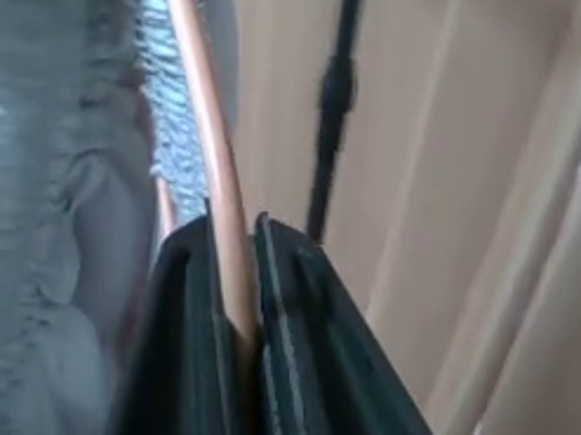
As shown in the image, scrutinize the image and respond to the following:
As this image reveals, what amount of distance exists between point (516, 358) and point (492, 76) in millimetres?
339

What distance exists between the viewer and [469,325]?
98.7cm

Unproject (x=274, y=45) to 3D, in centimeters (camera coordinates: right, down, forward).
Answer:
(-2.5, -23.1, 106.9)

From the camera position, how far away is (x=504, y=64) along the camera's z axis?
0.80m

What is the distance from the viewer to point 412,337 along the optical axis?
3.518 ft

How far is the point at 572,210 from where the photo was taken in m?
0.81

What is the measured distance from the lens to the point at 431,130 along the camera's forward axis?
89.9 cm

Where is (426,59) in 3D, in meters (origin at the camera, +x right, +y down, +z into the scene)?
(0.147, -0.172, 0.890)

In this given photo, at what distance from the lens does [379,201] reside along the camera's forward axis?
106.0 cm

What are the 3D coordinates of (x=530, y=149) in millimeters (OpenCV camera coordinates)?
(242, -68, 834)

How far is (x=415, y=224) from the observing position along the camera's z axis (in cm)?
97.9

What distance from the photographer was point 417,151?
933 mm

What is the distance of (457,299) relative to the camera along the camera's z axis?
98.4 cm
